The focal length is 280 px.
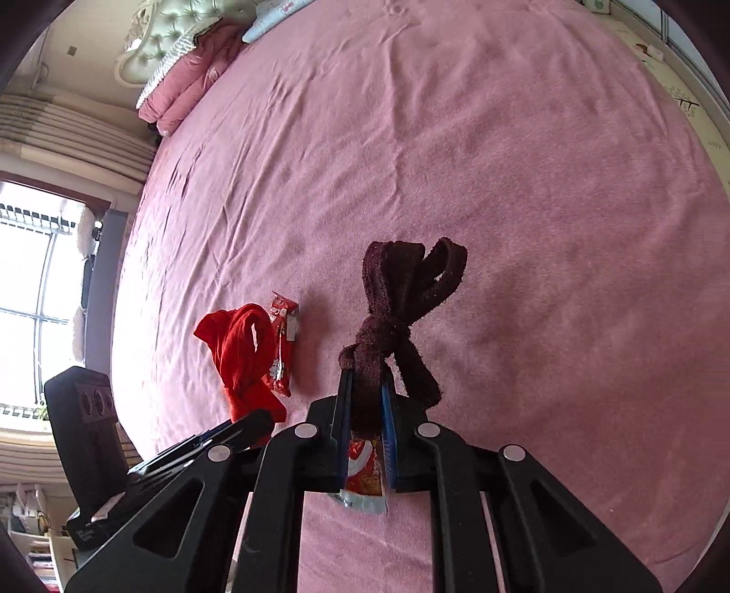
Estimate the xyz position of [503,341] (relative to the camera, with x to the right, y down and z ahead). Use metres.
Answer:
(0.098, 0.024, 0.177)

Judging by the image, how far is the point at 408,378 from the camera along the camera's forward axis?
0.12 meters

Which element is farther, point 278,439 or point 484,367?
point 484,367

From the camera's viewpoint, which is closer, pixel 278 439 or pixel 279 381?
pixel 278 439

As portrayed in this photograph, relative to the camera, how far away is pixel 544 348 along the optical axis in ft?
0.53

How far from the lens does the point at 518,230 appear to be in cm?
18.0

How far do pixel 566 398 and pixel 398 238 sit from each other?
0.18 meters

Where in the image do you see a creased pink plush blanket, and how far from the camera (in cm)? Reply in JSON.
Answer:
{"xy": [525, 160], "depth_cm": 17.9}

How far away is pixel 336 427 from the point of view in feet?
0.27

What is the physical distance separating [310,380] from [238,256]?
8.64 inches

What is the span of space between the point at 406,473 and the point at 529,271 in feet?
0.55

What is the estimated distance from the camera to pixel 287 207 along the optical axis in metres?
0.33

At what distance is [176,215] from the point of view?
1.957 ft

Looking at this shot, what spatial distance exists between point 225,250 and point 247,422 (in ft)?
1.02

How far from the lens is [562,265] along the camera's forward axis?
0.523ft

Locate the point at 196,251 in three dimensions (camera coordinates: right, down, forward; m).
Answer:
(-0.320, -0.107, 0.463)

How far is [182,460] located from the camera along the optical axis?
13.0cm

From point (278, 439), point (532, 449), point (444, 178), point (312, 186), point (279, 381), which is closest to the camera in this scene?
point (278, 439)
